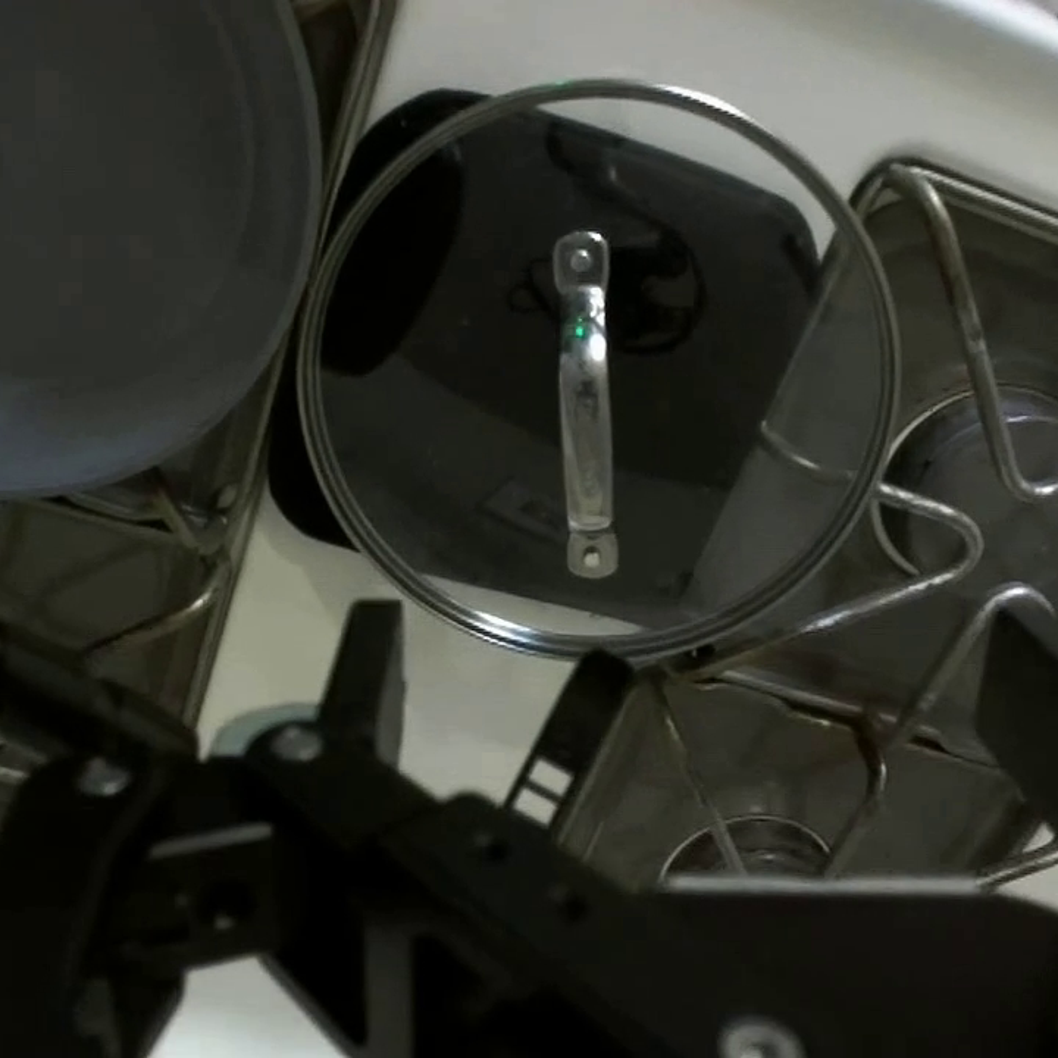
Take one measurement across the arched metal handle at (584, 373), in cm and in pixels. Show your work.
Real size ≈ 13.2 cm
Edge pixels: (580, 231), (590, 577)
Apparent size = sqrt((590 - 580)^2 + (577 - 231)^2) = 346 px
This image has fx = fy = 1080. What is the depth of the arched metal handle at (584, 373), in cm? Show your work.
Distance from the camera = focal length * real size / apparent size = 1080 * 13.2 / 346 = 41.2 cm
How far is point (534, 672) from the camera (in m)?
0.457
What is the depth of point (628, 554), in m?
0.431
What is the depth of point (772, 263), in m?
0.381
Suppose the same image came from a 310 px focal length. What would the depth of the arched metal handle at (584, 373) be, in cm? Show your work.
Distance from the camera = focal length * real size / apparent size = 310 * 13.2 / 346 = 11.8 cm
